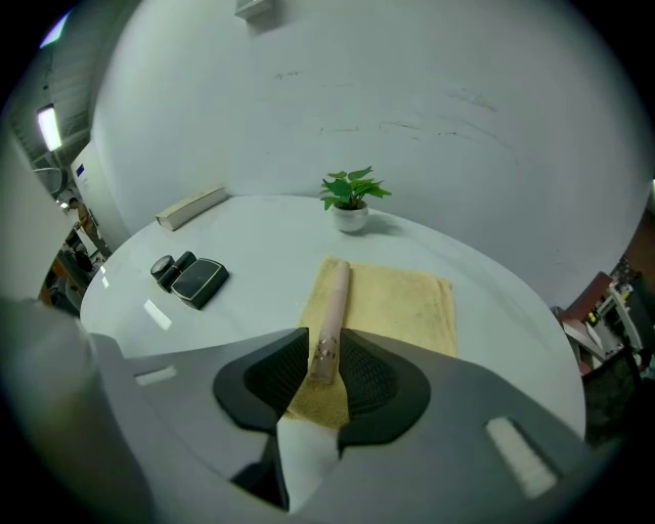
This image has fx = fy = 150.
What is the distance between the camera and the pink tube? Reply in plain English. Estimated at 13.1cm.
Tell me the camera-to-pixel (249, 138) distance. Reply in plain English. Looks like 34.4cm.
